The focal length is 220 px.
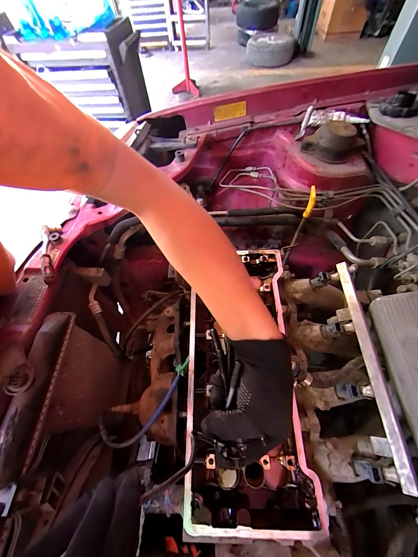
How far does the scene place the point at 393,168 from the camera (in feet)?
1.549

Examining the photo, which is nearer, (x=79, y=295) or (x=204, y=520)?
(x=204, y=520)

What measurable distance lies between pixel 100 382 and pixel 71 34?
1.950 metres

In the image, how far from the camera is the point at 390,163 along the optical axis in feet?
1.531

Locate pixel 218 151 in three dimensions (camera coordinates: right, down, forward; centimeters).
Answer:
(2.5, -33.7, 57.5)

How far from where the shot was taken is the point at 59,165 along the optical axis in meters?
0.182

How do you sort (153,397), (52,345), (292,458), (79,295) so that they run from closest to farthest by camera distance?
1. (292,458)
2. (52,345)
3. (153,397)
4. (79,295)

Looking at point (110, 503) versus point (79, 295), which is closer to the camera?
point (110, 503)

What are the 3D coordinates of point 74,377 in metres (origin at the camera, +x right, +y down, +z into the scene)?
(-0.270, 0.197, 0.435)

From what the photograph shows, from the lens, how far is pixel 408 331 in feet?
0.933

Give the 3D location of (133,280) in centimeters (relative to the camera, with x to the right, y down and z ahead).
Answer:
(-25.3, 0.5, 72.6)

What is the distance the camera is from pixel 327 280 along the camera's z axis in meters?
0.370

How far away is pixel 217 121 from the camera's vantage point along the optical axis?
1.737 feet

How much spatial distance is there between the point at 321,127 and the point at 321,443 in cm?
60.7

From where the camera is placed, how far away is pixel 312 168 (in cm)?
47.7

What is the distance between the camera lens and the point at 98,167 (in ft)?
0.635

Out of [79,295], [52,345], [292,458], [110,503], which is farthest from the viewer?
[79,295]

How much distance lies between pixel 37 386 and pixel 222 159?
622mm

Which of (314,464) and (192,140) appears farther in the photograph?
(192,140)

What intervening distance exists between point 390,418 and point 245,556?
24.6cm

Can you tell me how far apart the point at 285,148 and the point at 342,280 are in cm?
36.7

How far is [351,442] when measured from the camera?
0.307m
